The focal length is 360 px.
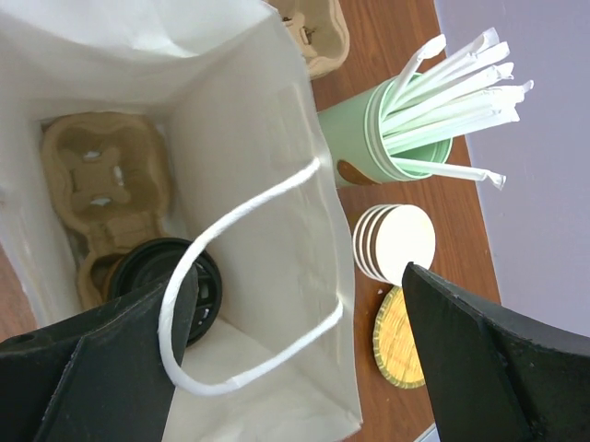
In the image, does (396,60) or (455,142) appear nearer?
(396,60)

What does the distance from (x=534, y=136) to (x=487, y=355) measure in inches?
22.97

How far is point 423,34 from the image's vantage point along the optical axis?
22.74 inches

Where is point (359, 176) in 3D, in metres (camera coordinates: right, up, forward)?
(0.063, 0.056, 0.402)

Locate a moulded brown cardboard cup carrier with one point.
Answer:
(100, 175)

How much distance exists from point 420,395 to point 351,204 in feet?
1.139

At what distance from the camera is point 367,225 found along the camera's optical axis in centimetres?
39.4

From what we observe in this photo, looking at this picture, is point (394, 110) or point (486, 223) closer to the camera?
point (394, 110)

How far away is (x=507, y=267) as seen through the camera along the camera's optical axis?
66.7 cm

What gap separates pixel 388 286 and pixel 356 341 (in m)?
0.095

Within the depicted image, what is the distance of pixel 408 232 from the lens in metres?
0.393

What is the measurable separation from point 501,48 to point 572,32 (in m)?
0.236

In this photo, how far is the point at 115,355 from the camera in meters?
0.084

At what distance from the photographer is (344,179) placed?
0.429 m

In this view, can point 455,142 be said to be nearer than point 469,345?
No

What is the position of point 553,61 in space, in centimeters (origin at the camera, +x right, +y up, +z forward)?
(34.4, 22.7, 49.1)

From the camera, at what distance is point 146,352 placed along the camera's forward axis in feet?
0.329

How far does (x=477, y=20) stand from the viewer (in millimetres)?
550
